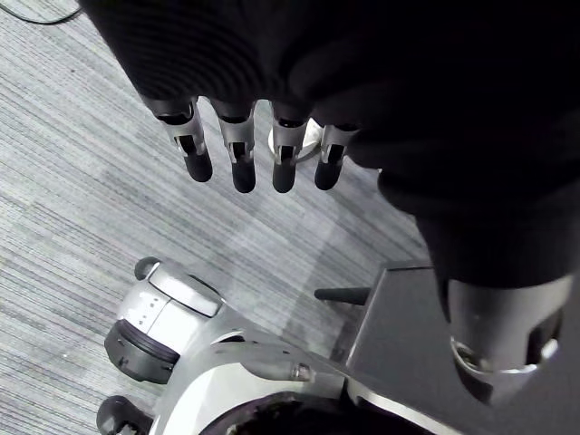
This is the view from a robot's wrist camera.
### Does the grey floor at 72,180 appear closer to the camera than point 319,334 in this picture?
yes

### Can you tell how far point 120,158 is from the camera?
around 0.558 metres

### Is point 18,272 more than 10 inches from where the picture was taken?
yes

